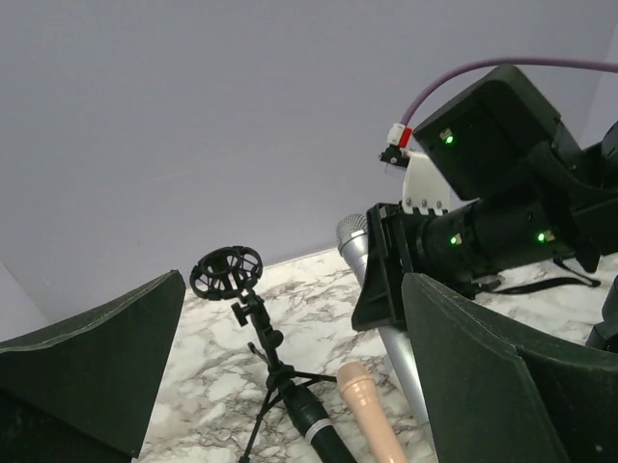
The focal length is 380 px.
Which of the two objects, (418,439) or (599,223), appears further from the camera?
(418,439)

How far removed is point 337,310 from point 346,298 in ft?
0.102

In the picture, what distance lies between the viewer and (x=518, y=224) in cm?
23.0

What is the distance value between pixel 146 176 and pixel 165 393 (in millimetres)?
350

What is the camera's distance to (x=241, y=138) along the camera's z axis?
0.643 meters

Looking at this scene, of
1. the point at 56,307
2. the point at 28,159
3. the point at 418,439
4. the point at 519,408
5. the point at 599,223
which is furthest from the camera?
the point at 56,307

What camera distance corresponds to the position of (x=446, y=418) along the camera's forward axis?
0.104 m

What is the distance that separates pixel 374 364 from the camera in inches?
22.09

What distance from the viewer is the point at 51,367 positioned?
7.3cm

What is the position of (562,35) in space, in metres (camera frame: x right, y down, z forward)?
(0.473, -0.379, 0.705)

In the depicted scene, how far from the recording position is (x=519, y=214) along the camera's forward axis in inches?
8.99

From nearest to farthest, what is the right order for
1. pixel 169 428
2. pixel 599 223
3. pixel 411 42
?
pixel 599 223, pixel 169 428, pixel 411 42

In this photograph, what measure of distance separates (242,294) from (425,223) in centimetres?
23.7

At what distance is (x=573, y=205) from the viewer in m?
0.209

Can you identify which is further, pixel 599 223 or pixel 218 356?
pixel 218 356

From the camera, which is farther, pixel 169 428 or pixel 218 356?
pixel 218 356

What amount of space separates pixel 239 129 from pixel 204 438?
18.52 inches

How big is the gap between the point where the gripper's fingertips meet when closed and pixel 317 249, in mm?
660

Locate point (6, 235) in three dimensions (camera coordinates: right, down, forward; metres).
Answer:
(-0.506, -0.001, 0.620)

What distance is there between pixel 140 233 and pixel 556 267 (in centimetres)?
75.2

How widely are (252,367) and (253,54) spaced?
1.595 ft

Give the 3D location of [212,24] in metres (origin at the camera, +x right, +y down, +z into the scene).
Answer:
(-0.144, -0.309, 0.546)

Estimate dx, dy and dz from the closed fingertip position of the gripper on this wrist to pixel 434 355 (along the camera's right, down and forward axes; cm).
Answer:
(4.3, 1.7, -3.5)

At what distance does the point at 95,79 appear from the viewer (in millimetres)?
543

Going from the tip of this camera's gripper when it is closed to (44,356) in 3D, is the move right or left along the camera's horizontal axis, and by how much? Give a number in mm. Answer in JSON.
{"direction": "left", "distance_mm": 46}

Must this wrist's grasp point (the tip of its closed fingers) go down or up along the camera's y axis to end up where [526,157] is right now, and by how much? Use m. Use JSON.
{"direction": "up", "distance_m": 0.063}

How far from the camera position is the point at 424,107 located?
70.2cm
